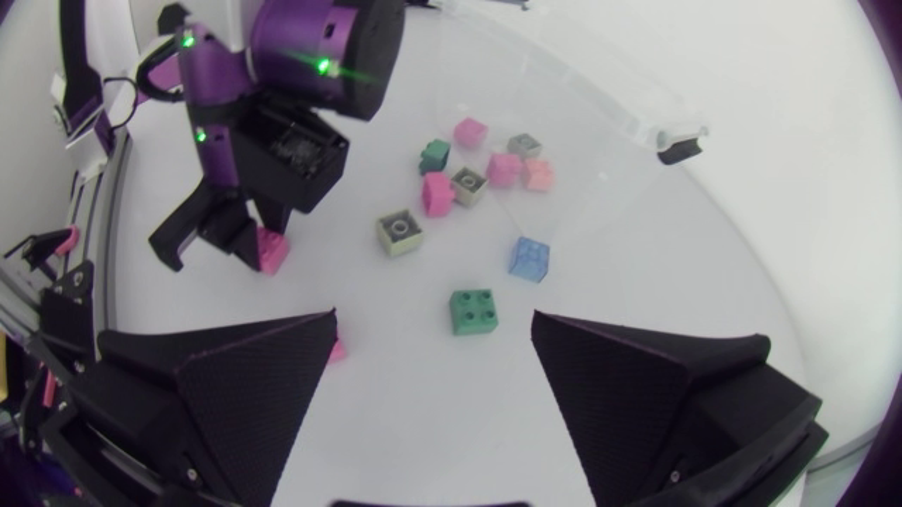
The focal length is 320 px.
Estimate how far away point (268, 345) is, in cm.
6.1
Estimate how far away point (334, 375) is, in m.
0.211
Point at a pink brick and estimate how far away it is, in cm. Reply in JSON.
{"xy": [437, 183], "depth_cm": 29.8}
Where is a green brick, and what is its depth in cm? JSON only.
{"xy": [474, 317], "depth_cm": 23.3}
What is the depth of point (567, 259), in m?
0.309
